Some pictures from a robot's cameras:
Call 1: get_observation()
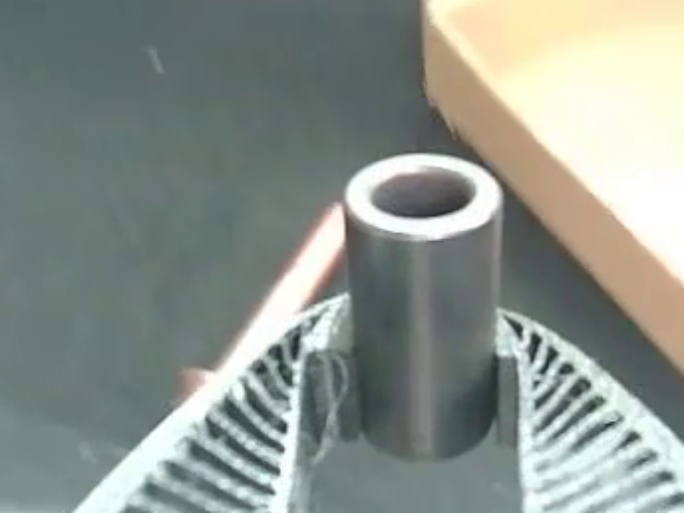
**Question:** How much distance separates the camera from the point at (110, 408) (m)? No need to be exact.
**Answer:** Its depth is about 0.27 meters.

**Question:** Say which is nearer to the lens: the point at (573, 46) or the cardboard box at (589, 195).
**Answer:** The closer one is the cardboard box at (589, 195).

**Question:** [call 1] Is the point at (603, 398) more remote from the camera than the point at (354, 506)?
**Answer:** no

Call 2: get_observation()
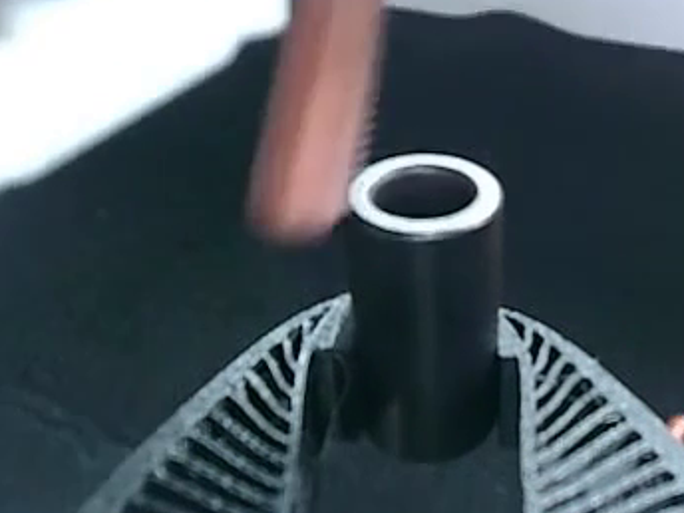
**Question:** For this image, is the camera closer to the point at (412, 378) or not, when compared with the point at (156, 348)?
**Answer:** yes

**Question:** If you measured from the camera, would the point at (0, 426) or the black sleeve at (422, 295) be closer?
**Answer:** Closer: the black sleeve at (422, 295)

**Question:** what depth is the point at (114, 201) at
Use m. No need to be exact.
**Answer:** I'd say 0.46 meters.

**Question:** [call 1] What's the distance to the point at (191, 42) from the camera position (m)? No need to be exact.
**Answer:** 0.36 meters or so.

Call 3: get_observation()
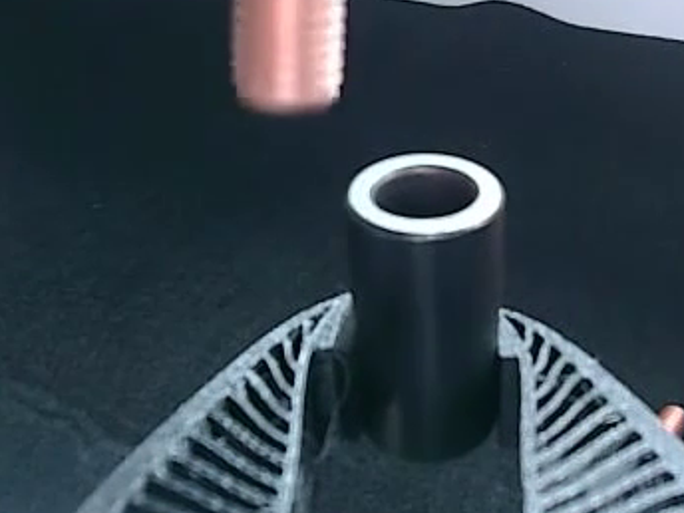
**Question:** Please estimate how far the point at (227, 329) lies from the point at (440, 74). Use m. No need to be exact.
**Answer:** Around 0.19 meters.

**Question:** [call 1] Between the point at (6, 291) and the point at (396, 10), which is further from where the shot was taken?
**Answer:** That's the point at (396, 10).

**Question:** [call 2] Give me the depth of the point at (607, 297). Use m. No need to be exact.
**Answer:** Roughly 0.34 meters.

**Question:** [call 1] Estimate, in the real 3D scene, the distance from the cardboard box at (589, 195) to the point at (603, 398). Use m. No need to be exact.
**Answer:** About 0.15 meters.

